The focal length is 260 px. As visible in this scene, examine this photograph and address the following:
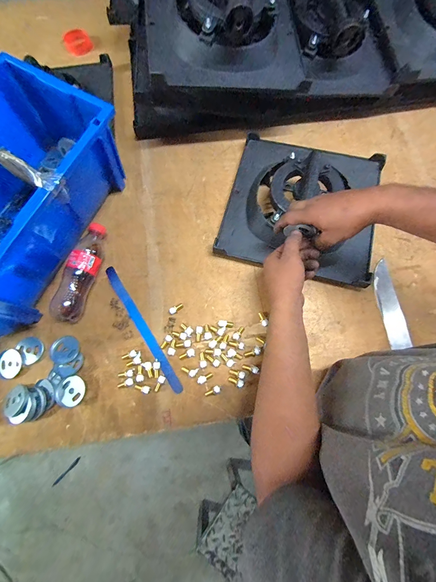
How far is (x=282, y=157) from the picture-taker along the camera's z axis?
1.914ft

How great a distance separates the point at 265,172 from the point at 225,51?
0.696ft

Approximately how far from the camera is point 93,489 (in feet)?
3.507

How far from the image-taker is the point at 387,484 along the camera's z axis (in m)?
0.193

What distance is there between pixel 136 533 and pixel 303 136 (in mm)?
1417

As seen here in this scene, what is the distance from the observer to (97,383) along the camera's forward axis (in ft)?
1.558

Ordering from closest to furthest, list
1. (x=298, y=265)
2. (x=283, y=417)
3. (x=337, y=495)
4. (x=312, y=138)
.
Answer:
(x=337, y=495) → (x=283, y=417) → (x=298, y=265) → (x=312, y=138)

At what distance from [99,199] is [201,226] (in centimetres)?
21.1

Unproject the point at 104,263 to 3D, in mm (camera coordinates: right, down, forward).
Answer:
(-228, -54, 534)

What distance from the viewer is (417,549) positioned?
5.93 inches

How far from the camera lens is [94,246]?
0.529m

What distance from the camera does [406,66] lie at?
0.558 m

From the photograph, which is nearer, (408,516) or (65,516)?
(408,516)

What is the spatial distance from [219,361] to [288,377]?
156 mm

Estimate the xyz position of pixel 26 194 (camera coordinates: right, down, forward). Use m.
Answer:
(-0.387, -0.194, 0.532)

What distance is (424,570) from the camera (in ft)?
0.464

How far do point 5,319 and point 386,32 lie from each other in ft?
3.065

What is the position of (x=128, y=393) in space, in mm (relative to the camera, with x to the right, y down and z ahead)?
(-158, 180, 464)

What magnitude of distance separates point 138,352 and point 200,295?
0.513 feet

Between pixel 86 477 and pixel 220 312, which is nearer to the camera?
pixel 220 312

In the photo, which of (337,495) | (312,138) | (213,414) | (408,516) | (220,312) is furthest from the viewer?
(312,138)

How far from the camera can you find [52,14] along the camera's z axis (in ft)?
2.418

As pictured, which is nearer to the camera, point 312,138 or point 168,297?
point 168,297
